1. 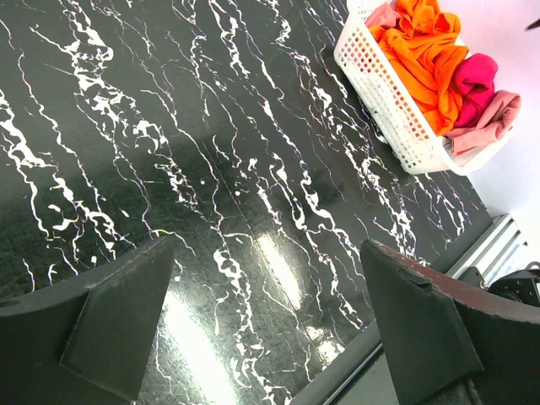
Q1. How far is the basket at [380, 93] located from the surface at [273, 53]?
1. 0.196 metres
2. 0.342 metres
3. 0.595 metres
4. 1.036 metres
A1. 1. 0.196 metres

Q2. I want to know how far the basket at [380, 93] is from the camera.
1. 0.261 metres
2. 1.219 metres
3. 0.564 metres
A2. 3. 0.564 metres

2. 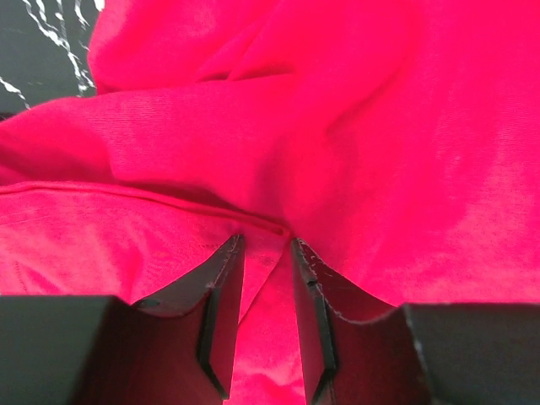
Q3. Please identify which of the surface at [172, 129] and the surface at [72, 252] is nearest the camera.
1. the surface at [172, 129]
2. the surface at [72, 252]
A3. 1. the surface at [172, 129]

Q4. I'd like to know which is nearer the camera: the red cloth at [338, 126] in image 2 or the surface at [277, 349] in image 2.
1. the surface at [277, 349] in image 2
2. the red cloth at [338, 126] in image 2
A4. 2. the red cloth at [338, 126] in image 2

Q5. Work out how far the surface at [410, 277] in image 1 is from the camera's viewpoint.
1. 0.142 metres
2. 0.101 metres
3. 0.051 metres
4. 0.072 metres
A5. 2. 0.101 metres

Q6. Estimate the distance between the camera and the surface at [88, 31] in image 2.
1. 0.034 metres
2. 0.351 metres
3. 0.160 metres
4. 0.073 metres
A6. 3. 0.160 metres

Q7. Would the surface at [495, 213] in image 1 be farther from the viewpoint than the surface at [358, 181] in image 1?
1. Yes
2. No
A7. 1. Yes

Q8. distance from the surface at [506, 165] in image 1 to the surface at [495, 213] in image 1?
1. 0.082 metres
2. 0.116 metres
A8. 2. 0.116 metres

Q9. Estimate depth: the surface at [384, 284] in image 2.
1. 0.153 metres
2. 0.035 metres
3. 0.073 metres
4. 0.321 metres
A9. 1. 0.153 metres

